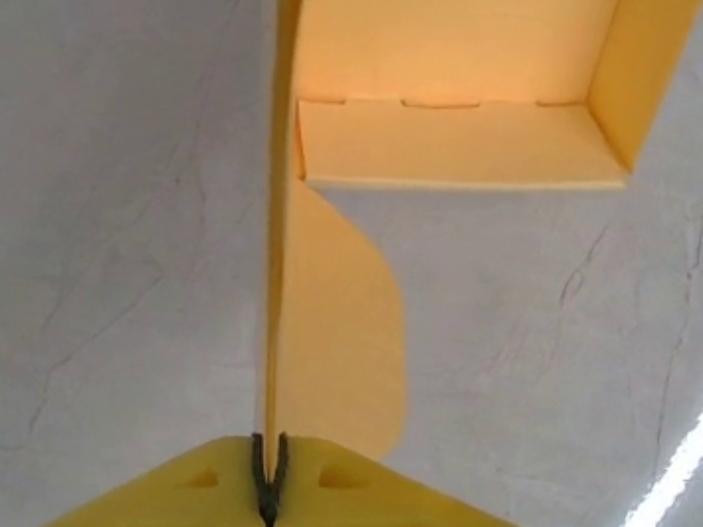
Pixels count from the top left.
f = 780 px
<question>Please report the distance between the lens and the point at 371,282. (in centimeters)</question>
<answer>Roughly 29.1 centimeters from the viewpoint.</answer>
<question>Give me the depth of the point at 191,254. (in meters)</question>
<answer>Estimated at 0.298 meters.</answer>
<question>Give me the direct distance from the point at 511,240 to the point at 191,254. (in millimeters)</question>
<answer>Somewhere around 120 millimeters.</answer>
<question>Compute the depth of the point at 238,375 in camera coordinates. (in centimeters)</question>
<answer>I'd estimate 29.9 centimeters.</answer>
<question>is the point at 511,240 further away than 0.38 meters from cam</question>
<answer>No.</answer>
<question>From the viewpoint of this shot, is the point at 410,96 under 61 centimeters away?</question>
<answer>Yes.</answer>
